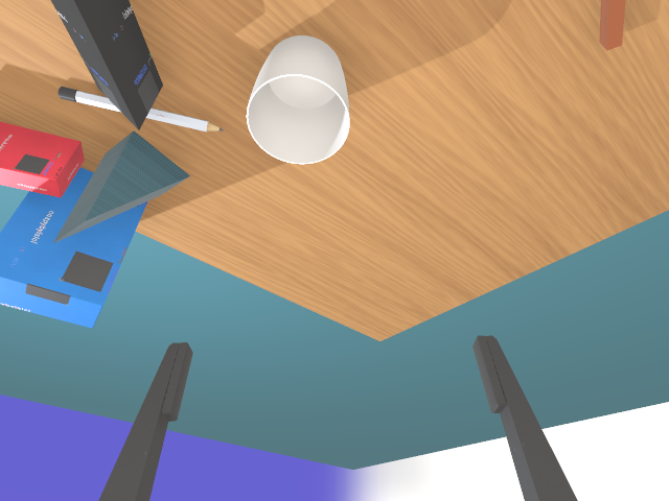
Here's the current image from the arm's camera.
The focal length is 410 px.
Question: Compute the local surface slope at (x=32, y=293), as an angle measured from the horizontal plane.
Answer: 0 deg

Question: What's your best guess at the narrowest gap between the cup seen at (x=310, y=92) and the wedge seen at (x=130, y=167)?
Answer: 13 centimeters

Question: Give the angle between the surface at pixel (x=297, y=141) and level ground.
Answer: 86 deg

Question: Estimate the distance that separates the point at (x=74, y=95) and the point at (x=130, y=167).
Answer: 7 centimeters

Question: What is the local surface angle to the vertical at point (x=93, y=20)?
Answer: 0 deg

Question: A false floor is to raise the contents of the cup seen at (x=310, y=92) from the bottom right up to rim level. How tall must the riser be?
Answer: 7 centimeters

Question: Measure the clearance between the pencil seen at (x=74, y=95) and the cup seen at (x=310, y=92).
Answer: 6 centimeters

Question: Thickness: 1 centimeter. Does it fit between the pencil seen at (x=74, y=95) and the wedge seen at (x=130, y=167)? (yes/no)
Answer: yes

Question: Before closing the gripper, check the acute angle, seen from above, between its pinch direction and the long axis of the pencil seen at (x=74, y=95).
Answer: 16 deg

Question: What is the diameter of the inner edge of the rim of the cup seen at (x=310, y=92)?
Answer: 7 centimeters

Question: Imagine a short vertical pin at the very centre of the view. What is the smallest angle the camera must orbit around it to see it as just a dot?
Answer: 51 deg

